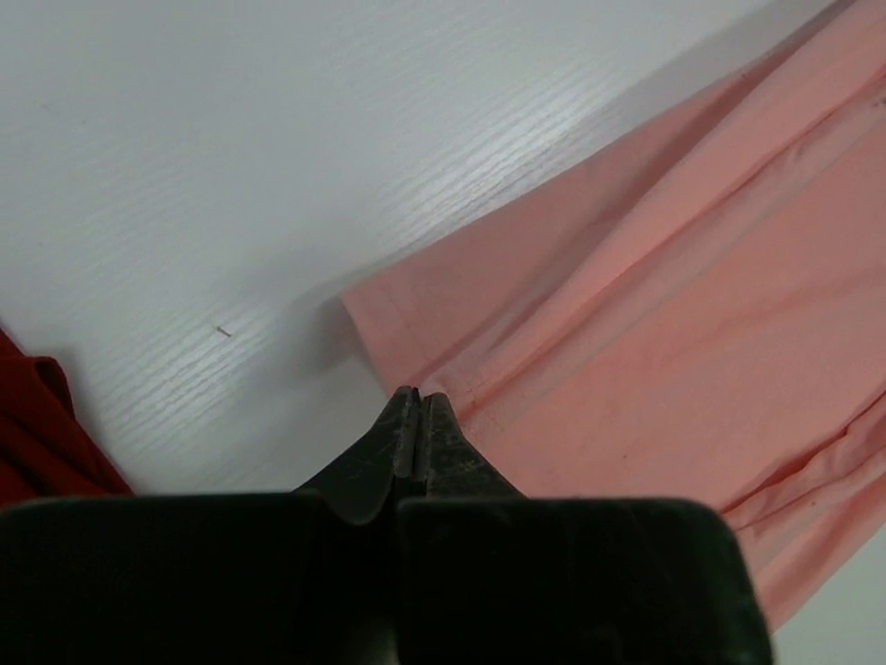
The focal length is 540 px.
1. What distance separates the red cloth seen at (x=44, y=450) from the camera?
18.9 cm
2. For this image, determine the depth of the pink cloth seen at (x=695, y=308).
26.8 cm
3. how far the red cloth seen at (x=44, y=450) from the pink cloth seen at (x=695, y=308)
28.3 cm
